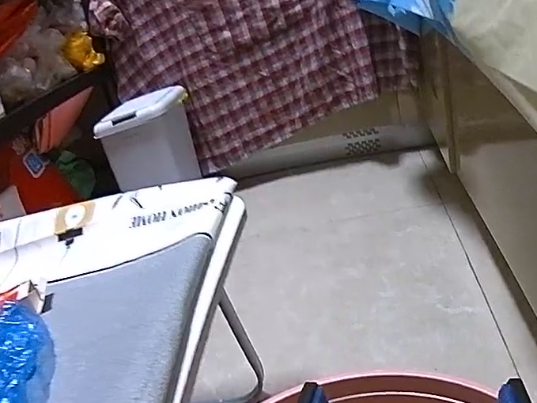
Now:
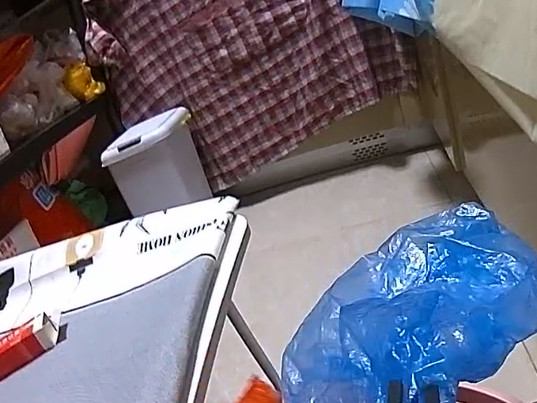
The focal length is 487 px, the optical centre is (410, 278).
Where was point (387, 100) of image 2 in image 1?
[385, 97]
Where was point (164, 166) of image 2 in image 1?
[157, 143]
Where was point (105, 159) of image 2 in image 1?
[98, 131]
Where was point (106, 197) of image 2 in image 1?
[95, 170]
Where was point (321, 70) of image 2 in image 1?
[322, 61]
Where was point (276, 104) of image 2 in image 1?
[274, 91]
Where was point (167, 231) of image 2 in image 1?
[161, 207]
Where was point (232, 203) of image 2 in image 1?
[230, 184]
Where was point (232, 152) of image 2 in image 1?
[226, 136]
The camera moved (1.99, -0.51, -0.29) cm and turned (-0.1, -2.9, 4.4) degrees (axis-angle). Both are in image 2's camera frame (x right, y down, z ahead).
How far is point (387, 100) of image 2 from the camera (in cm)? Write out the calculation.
In image 1: (385, 97)
Lens distortion: too large to triangulate
Depth by eye ~ 124.8 cm
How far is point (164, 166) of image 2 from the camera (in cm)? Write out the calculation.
In image 1: (157, 143)
Lens distortion: too large to triangulate
Depth by eye ~ 101.2 cm
